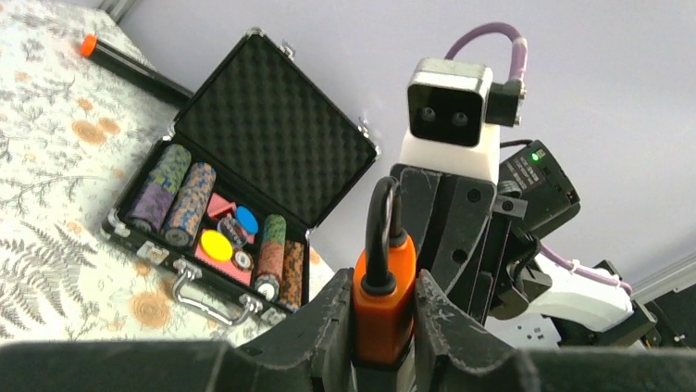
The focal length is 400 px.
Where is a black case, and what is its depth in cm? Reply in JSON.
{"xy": [259, 125], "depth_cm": 65.7}
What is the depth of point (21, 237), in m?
0.388
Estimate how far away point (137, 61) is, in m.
0.645
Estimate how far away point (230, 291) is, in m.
0.528
